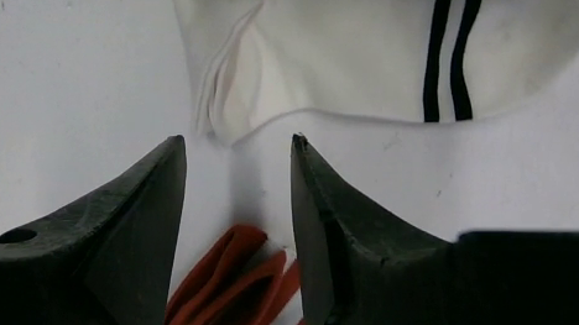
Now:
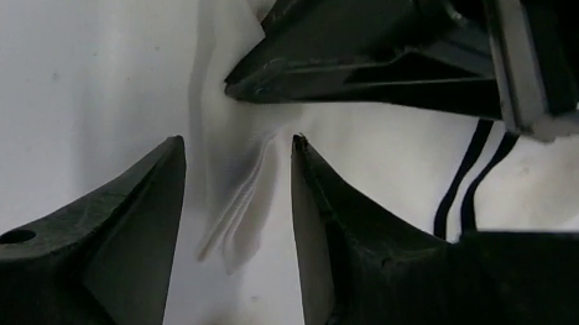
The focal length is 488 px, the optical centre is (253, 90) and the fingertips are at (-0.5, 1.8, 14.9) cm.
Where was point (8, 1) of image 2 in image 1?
out of view
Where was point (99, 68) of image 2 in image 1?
out of view
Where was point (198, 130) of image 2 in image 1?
[179, 23]
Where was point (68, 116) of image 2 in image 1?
[83, 34]
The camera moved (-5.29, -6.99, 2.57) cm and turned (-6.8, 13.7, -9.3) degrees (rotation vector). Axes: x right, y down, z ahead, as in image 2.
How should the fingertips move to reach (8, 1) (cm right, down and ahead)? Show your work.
Same point in image 1: out of view, so can't triangulate
Depth: about 13.7 cm
Right of the camera = (x - centre x) * depth / focal length = (8 - 253) * 13.7 / 488 = -6.9 cm
Down from the camera = (y - centre y) * depth / focal length = (1 - 90) * 13.7 / 488 = -2.5 cm
Offset = (right, down, depth) - fingertips = (-6.9, -2.5, 13.7) - (-0.5, 1.8, 14.9) = (-6.4, -4.3, -1.2) cm
Between the fingers? no
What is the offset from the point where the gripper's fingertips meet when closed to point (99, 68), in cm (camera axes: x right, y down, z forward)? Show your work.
Same point in image 1: out of view, so can't triangulate
Depth: about 15.0 cm
Right of the camera = (x - centre x) * depth / focal length = (99 - 253) * 15.0 / 488 = -4.7 cm
Down from the camera = (y - centre y) * depth / focal length = (68 - 90) * 15.0 / 488 = -0.7 cm
Offset = (right, down, depth) - fingertips = (-4.7, -0.7, 15.0) - (-0.5, 1.8, 14.9) = (-4.2, -2.5, 0.1) cm
Between the fingers? no
